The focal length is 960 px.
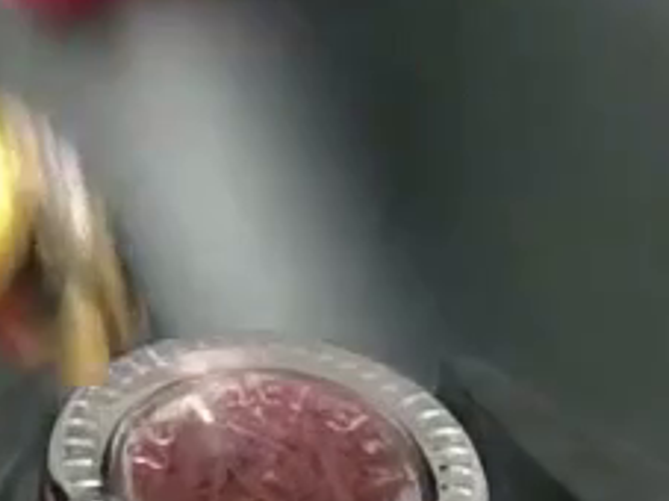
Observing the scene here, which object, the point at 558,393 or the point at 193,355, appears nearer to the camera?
the point at 193,355

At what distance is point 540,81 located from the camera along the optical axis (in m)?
0.374

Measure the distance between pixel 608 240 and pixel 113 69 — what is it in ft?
0.773

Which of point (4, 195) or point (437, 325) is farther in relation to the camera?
point (437, 325)

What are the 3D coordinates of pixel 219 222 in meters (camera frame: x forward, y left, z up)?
(0.374, 0.046, 0.011)

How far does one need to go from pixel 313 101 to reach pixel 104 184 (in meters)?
0.095

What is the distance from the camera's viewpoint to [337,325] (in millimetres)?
336

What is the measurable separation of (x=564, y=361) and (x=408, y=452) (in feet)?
0.744

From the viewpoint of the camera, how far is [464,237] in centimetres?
34.4

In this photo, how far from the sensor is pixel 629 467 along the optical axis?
0.084 m

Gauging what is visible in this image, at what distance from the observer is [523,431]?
0.293 ft

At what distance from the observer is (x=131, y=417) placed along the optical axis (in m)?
0.092

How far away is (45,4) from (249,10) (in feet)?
0.355

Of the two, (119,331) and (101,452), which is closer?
(101,452)

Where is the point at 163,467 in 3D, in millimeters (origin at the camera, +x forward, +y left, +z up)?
(88, 16, -20)

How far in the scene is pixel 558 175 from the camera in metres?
0.348

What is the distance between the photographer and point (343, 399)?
0.320 feet
